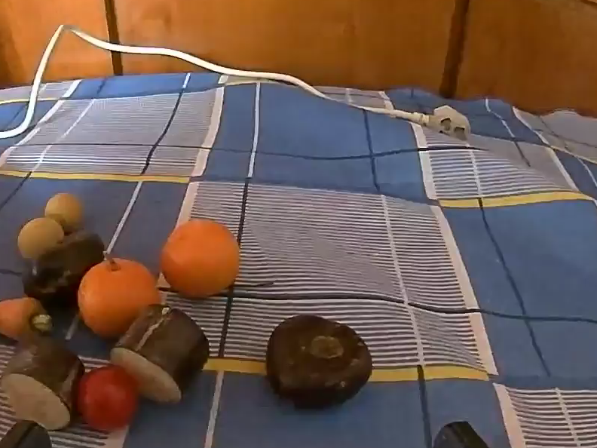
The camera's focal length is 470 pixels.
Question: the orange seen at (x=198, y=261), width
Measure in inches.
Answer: Approx. 1.5 inches

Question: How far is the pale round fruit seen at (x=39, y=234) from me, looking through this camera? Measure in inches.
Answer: Approx. 10.0 inches

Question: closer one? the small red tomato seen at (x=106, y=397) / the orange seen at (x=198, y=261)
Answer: The small red tomato

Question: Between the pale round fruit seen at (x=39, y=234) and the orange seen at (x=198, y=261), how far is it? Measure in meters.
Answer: Approx. 0.103 meters

